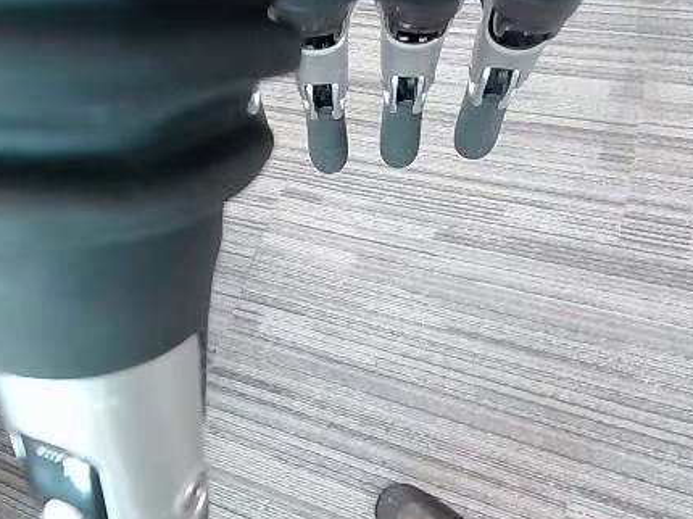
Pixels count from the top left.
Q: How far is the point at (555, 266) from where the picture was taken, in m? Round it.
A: 0.60 m
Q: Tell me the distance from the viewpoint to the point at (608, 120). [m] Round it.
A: 0.67 m
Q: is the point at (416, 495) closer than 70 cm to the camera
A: yes
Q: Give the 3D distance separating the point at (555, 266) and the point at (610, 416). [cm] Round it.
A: 17 cm
